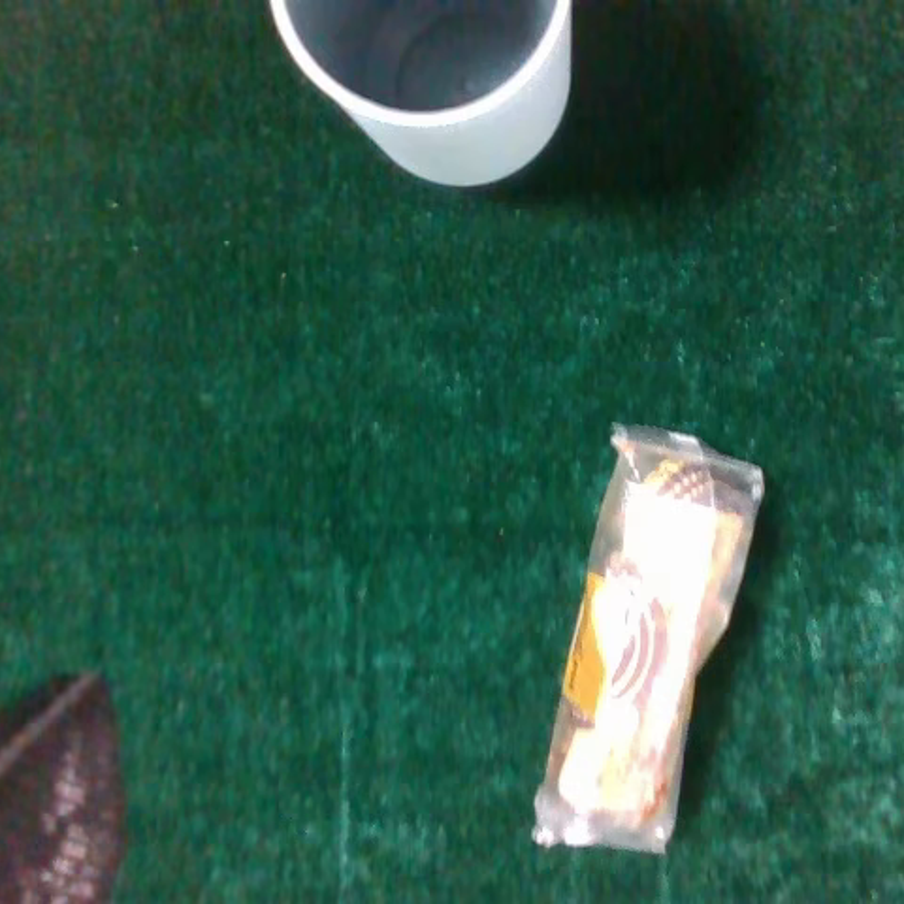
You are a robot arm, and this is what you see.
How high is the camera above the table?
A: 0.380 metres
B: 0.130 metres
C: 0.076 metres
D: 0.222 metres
A: 0.380 metres
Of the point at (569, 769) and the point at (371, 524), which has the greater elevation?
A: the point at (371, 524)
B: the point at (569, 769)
B: the point at (569, 769)
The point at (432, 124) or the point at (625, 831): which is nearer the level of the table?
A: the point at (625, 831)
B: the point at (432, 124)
A: the point at (625, 831)
